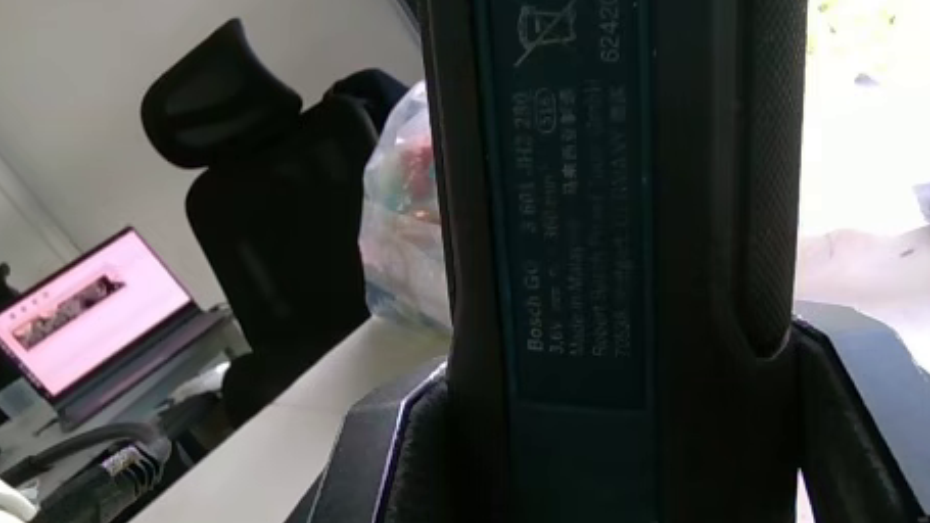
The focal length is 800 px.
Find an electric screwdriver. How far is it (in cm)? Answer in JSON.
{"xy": [612, 13], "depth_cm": 6.2}
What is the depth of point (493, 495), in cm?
8.0
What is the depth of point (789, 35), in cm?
6.5
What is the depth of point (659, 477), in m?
0.07
